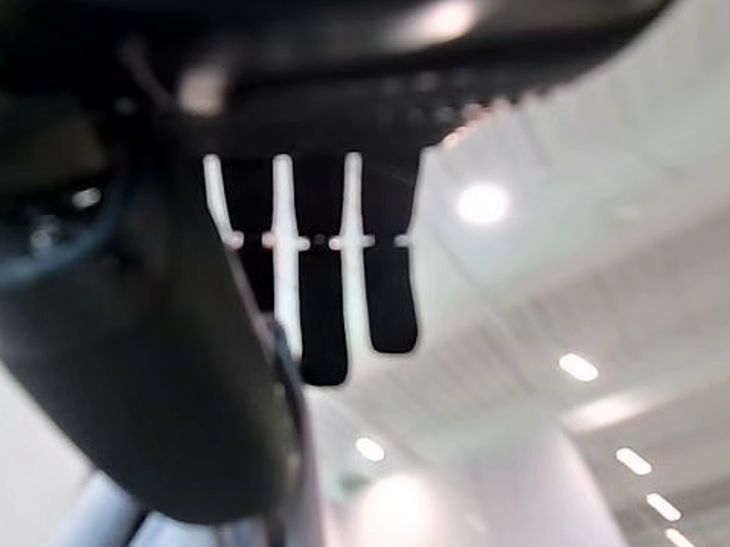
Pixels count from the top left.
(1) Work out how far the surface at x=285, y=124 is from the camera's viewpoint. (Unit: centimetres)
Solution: 6.5
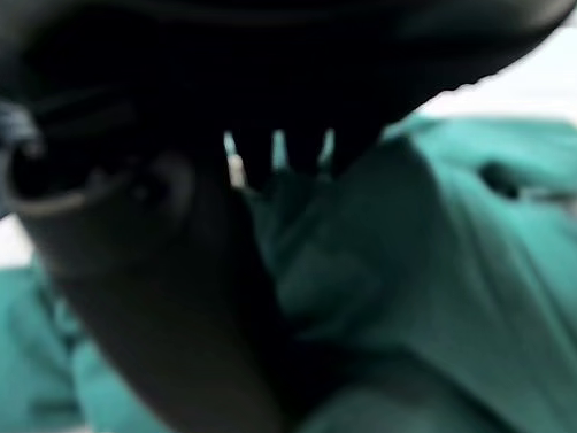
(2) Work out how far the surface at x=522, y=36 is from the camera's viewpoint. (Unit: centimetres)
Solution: 5.7
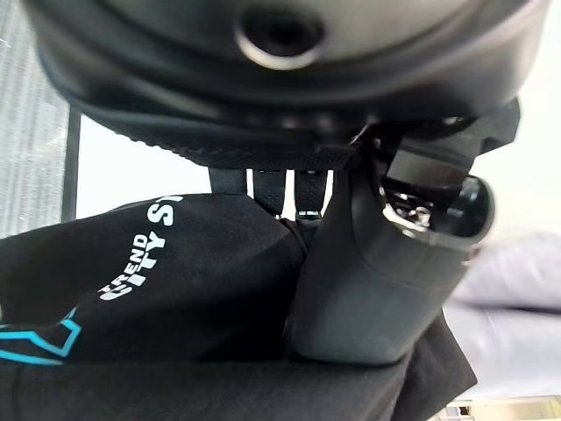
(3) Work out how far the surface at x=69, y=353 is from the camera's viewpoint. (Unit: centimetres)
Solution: 8.8
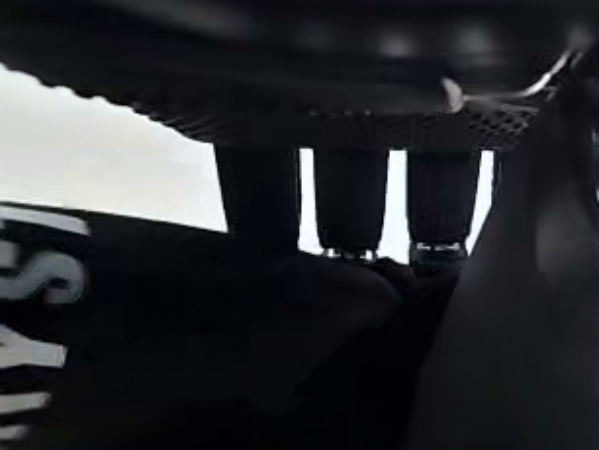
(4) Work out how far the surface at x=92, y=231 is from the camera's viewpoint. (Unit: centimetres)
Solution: 12.3
